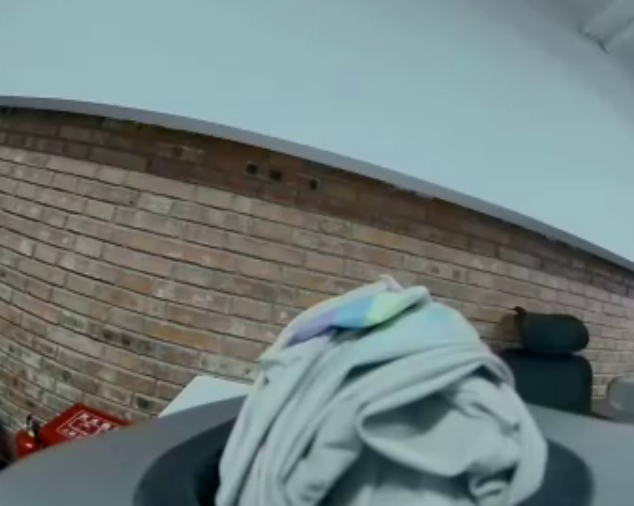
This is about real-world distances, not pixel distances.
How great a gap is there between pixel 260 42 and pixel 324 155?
43.8 centimetres

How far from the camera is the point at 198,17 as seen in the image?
30.85 inches

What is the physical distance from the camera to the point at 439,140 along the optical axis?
31.62 inches

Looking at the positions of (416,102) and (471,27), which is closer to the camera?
(416,102)

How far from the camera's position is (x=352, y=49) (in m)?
0.814

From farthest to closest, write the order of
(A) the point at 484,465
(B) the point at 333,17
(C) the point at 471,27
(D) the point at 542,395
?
(C) the point at 471,27
(B) the point at 333,17
(D) the point at 542,395
(A) the point at 484,465

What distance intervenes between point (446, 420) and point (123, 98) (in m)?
1.042

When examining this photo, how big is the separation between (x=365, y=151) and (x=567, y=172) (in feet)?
2.822

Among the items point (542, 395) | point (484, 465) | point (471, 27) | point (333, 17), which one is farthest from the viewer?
point (471, 27)

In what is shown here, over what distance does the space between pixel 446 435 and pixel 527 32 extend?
169.8 cm

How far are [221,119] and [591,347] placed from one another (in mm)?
1774

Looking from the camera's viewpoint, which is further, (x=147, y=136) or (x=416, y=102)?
(x=147, y=136)

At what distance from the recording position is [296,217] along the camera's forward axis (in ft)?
2.890

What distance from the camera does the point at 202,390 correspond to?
708 millimetres

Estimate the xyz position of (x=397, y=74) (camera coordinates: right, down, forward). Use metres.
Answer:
(0.249, -0.591, 0.818)

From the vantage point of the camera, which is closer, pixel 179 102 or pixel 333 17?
pixel 179 102

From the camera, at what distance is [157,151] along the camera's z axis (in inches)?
34.28

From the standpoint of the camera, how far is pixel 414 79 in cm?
82.1

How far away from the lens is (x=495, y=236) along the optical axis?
37.01 inches

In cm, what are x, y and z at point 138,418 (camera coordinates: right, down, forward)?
(-57.4, 51.0, 77.2)

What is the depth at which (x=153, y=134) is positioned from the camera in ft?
2.869

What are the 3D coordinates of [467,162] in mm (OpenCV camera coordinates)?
(473, -293, 804)

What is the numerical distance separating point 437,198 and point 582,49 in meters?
1.430
